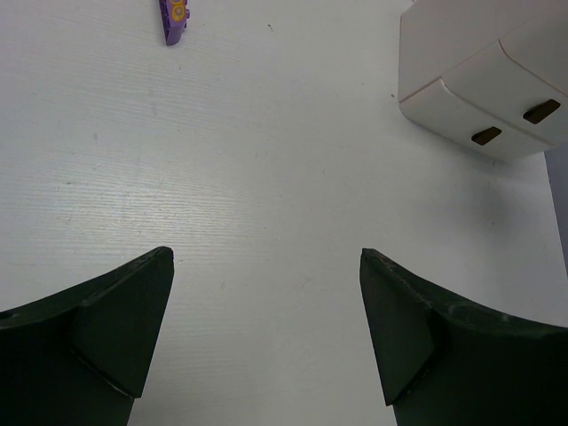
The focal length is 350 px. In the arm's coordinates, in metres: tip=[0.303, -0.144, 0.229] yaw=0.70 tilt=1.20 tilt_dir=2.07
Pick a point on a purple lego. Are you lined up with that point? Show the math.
Purple lego: pixel (174, 18)
Where the gripper would land, going straight down: (170, 286)
Gap right in the picture ~ -0.028 m
Gap up in the picture ~ 0.267 m
Picture right, in the arm's axes = (cos(yaw), sin(yaw)) = (cos(0.70), sin(0.70)) = (0.765, 0.644)
Picture up, in the arm's axes = (-sin(yaw), cos(yaw)) = (-0.644, 0.765)
Move = gap right * picture right + gap up * picture up = -0.028 * (0.765, 0.644) + 0.267 * (-0.644, 0.765) = (-0.193, 0.186) m
Goal = tip + move = (0.303, -0.144) + (-0.193, 0.186) = (0.110, 0.042) m
Length of the move = sqrt((-0.193)**2 + 0.186**2) = 0.268 m
Lined up (within 0.02 m)? 0.268 >= 0.02, so no
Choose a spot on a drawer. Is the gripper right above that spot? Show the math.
Drawer: pixel (435, 106)
Where the gripper would land, going straight down: (170, 286)
Gap right in the picture ~ 0.325 m
Gap up in the picture ~ 0.253 m
Picture right, in the arm's axes = (cos(yaw), sin(yaw)) = (cos(0.70), sin(0.70)) = (0.765, 0.644)
Picture up, in the arm's axes = (-sin(yaw), cos(yaw)) = (-0.644, 0.765)
Move = gap right * picture right + gap up * picture up = 0.325 * (0.765, 0.644) + 0.253 * (-0.644, 0.765) = (0.086, 0.403) m
Goal = tip + move = (0.303, -0.144) + (0.086, 0.403) = (0.389, 0.259) m
Length of the move = sqrt(0.086**2 + 0.403**2) = 0.412 m
Lined up (within 0.02 m)? 0.412 >= 0.02, so no
